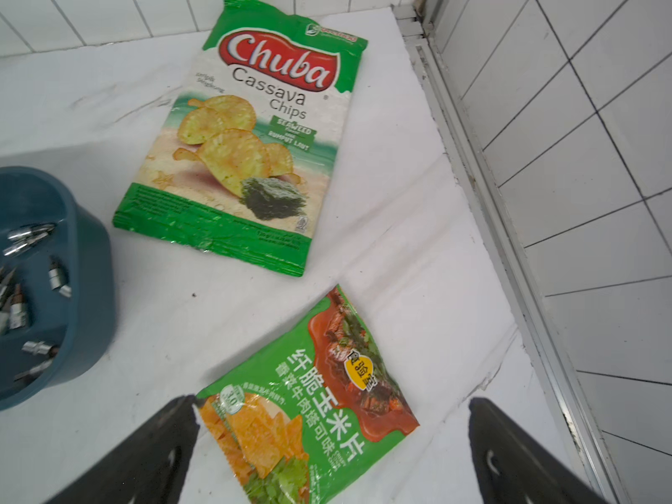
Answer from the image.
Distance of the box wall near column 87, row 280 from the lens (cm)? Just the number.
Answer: 20.8
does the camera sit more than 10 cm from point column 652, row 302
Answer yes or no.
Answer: yes
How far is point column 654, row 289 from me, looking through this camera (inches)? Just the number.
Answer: 9.8
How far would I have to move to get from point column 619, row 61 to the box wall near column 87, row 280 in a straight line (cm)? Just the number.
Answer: 46.0
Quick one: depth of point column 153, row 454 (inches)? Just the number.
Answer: 2.9
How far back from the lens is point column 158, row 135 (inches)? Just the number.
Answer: 11.3
